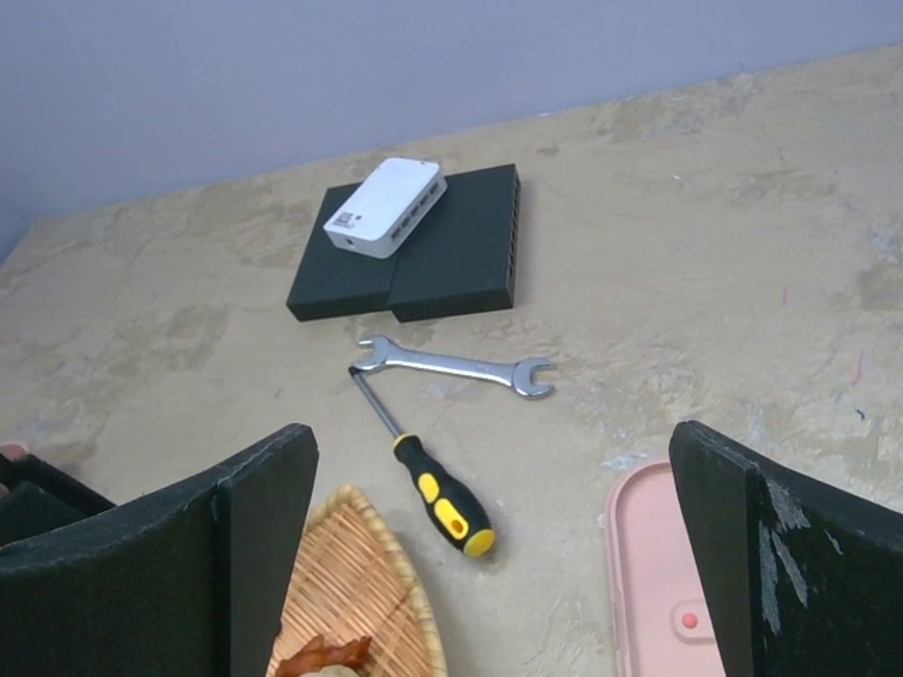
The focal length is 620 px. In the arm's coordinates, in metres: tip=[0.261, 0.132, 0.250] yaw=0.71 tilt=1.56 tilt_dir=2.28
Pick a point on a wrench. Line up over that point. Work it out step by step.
Wrench: at (512, 374)
Going straight down, the gripper lands: below the picture
Error right in the picture ≈ -0.050 m
Error up in the picture ≈ 0.208 m
Picture right, in the arm's axes = (cos(yaw), sin(yaw)) = (cos(0.71), sin(0.71)) = (0.758, 0.652)
Picture up, in the arm's axes = (-sin(yaw), cos(yaw)) = (-0.652, 0.758)
Move = error right × picture right + error up × picture up = -0.050 × (0.758, 0.652) + 0.208 × (-0.652, 0.758) = (-0.174, 0.125) m
New position = tip + move = (0.261, 0.132) + (-0.174, 0.125) = (0.087, 0.257) m
Distance to move = √((-0.174)² + 0.125²) = 0.214 m
Already lined up (within 0.02 m)? 0.214 ≥ 0.02, so no
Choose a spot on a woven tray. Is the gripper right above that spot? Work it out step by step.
Woven tray: at (354, 595)
Going straight down, the gripper lands: below the picture
Error right in the picture ≈ -0.151 m
Error up in the picture ≈ 0.057 m
Picture right, in the arm's axes = (cos(yaw), sin(yaw)) = (cos(0.71), sin(0.71)) = (0.758, 0.652)
Picture up, in the arm's axes = (-sin(yaw), cos(yaw)) = (-0.652, 0.758)
Move = error right × picture right + error up × picture up = -0.151 × (0.758, 0.652) + 0.057 × (-0.652, 0.758) = (-0.152, -0.055) m
New position = tip + move = (0.261, 0.132) + (-0.152, -0.055) = (0.109, 0.077) m
Distance to move = √((-0.152)² + (-0.055)²) = 0.162 m
Lined up (within 0.02 m)? 0.162 ≥ 0.02, so no
